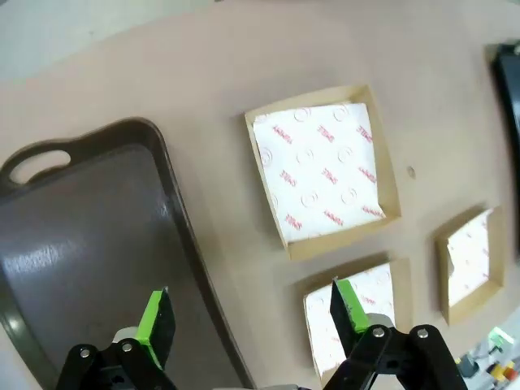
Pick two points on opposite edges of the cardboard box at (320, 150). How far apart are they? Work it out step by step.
True size ≈ 15.5 cm
Opposite edges: (304, 94), (349, 244)
Size in pixels = √((349 − 304)² + (244 − 94)²) = 157 px
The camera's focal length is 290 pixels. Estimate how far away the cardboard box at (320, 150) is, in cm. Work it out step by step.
Distance = focal length × true size ÷ size in pixels = 290 × 15.5 ÷ 157 = 28.6 cm
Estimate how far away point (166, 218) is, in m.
0.278
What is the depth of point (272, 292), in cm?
30.6
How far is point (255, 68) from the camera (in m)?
0.279
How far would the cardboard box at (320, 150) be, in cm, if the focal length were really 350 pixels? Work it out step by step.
Distance = focal length × true size ÷ size in pixels = 350 × 15.5 ÷ 157 = 34.6 cm
